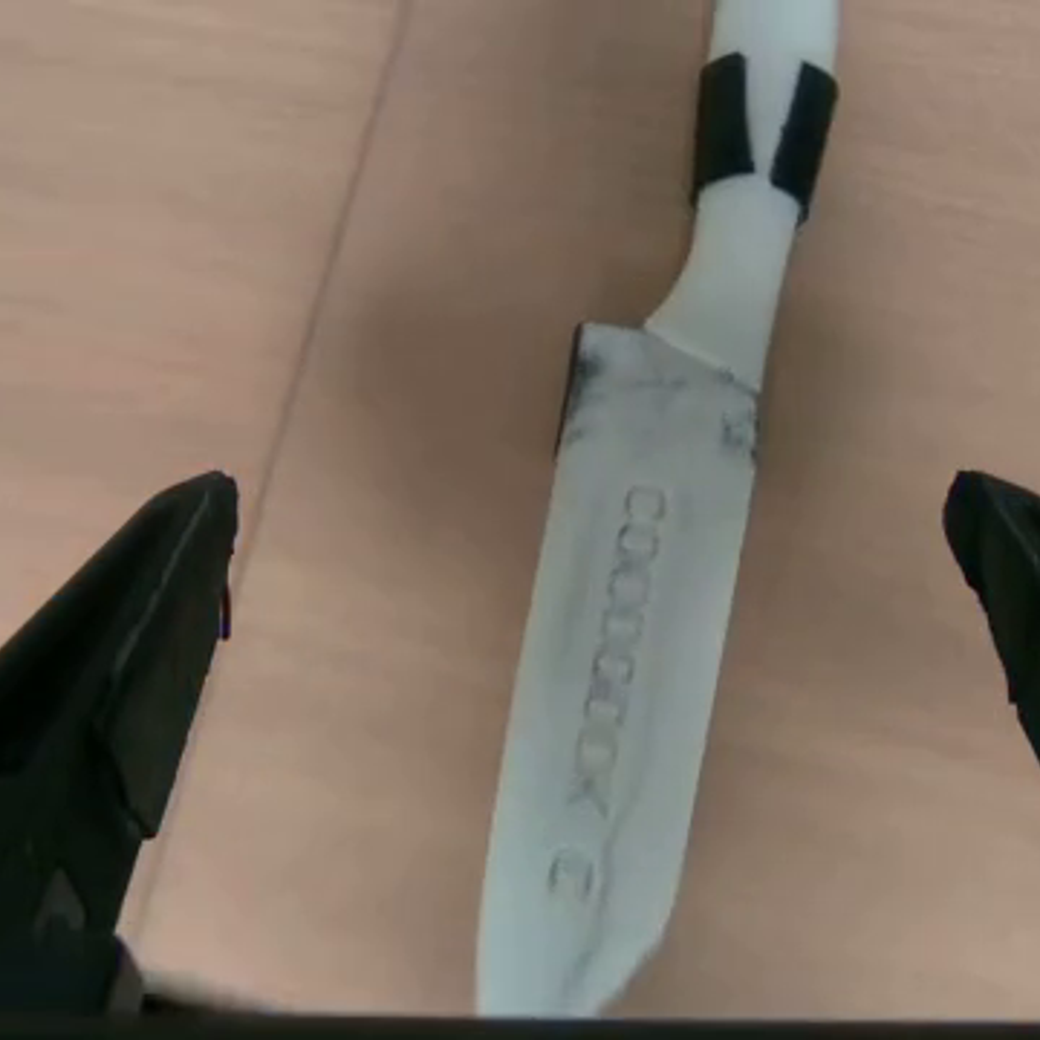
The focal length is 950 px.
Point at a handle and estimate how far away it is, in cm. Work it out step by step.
Position in the image: (767, 82)
Endpoints: (694, 173), (810, 198)
Span in pixels = √((810 − 694)² + (198 − 173)²) = 119 px
Real span ≈ 2.6 cm
Depth = focal length × real span / span in pixels = 950 × 2.6 / 119 = 20.8 cm
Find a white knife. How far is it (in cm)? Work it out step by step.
Position in the image: (657, 446)
Endpoints: (556, 486), (743, 523)
Span in pixels = √((743 − 556)² + (523 − 486)²) = 191 px
Real span ≈ 4.0 cm
Depth = focal length × real span / span in pixels = 950 × 4.0 / 191 = 19.9 cm
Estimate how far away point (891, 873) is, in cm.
19.8
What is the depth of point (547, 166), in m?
0.224
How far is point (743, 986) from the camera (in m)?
0.195
